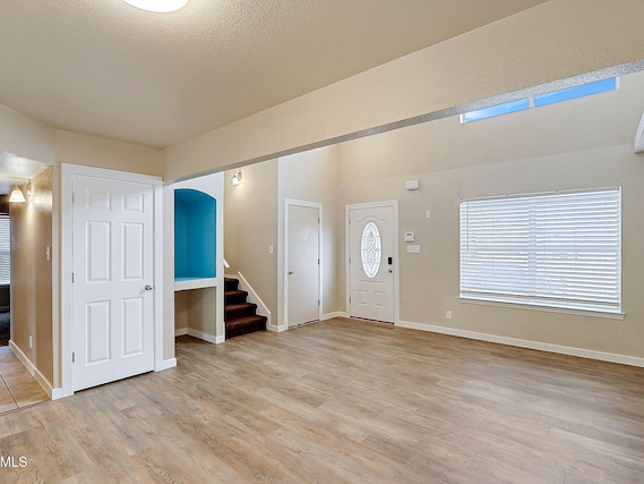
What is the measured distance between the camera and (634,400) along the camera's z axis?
10.3ft

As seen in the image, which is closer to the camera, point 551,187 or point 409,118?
point 409,118

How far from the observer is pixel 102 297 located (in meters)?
3.37

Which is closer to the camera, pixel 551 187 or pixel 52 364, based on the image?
pixel 52 364

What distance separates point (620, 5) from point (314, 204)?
16.4 feet

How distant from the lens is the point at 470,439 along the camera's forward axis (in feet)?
8.28

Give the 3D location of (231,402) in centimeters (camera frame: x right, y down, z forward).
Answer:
(-81, 142, 304)

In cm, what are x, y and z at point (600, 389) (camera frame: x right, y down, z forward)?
(264, 140, 339)

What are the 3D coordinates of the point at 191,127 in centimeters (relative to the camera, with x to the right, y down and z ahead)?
(-117, -102, 305)

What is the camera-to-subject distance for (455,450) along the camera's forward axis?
2.39 meters

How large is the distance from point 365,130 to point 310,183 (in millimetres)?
4122

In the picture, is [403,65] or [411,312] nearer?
[403,65]

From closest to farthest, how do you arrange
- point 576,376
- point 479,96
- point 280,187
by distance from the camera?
1. point 479,96
2. point 576,376
3. point 280,187

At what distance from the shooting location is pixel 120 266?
3496 millimetres

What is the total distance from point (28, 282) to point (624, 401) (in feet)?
19.9

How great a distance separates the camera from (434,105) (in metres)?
1.78

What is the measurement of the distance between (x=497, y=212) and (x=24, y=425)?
18.7ft

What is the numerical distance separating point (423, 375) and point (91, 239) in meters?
3.64

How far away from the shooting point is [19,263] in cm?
420

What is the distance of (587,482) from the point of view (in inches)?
81.8

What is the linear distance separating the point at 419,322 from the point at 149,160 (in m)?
4.51

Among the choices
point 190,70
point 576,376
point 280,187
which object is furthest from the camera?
point 280,187

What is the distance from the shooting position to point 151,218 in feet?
12.3
